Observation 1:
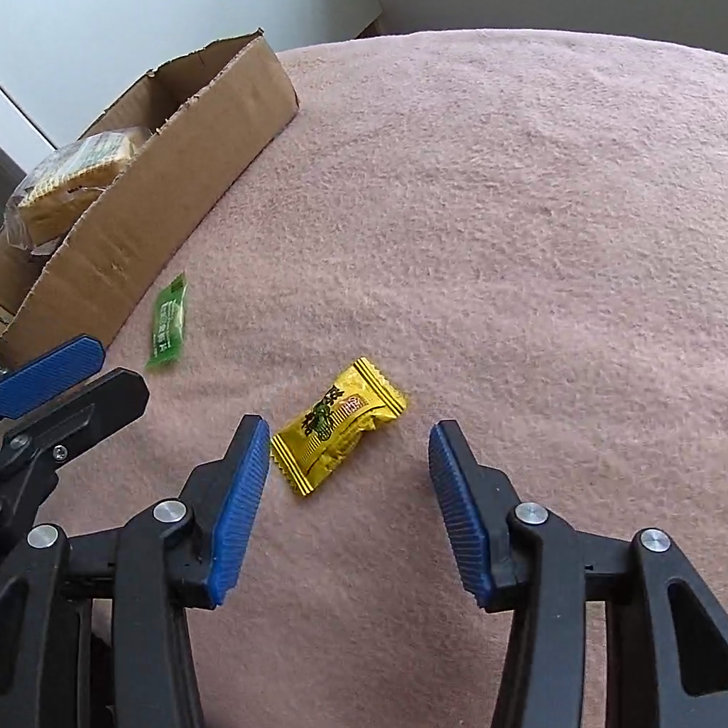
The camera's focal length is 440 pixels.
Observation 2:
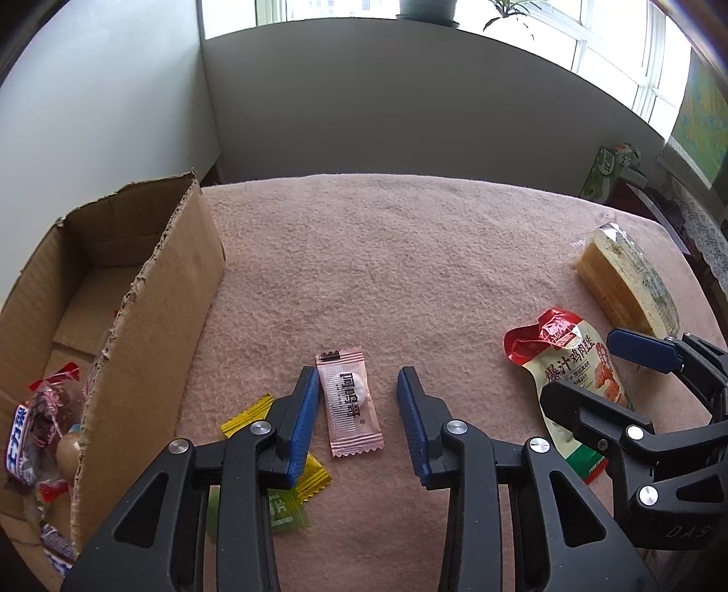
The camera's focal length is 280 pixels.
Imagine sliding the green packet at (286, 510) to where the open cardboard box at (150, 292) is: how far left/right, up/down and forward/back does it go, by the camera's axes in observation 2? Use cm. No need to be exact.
left: 5 centimetres, then up: 8 centimetres, then forward: 0 centimetres

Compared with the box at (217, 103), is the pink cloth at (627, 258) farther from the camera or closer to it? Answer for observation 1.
closer

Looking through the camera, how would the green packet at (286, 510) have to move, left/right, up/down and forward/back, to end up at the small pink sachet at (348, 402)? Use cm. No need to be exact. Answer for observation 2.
right: 2 centimetres, then up: 3 centimetres, then forward: 3 centimetres

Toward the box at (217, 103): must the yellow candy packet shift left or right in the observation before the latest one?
left

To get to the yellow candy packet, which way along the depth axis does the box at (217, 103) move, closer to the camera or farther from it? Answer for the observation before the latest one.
closer

